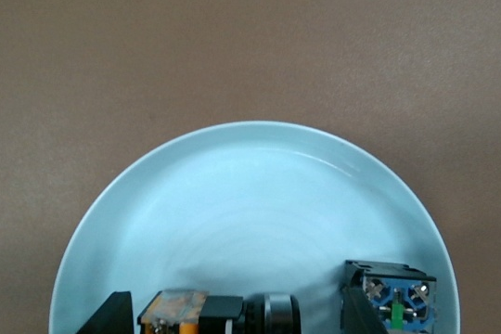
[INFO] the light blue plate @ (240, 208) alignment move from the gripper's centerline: Left 0.1 cm and up 3.8 cm.
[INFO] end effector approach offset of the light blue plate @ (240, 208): 1.7 cm.
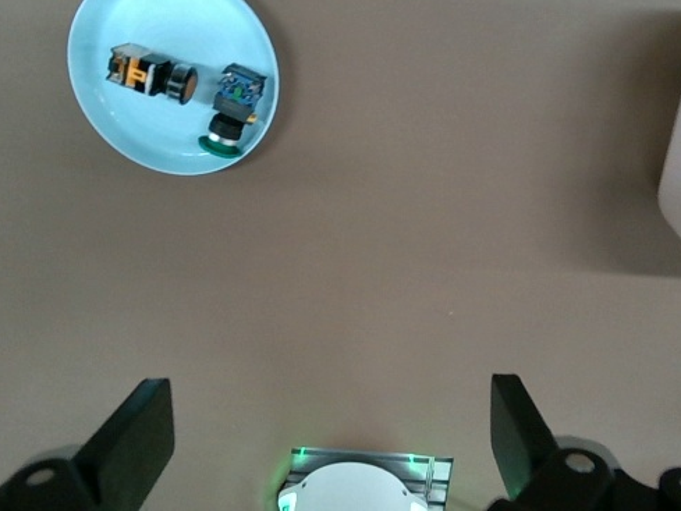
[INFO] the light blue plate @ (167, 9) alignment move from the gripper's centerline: Left 16.4 cm and up 18.5 cm.
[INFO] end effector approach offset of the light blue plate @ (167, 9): 31.6 cm.
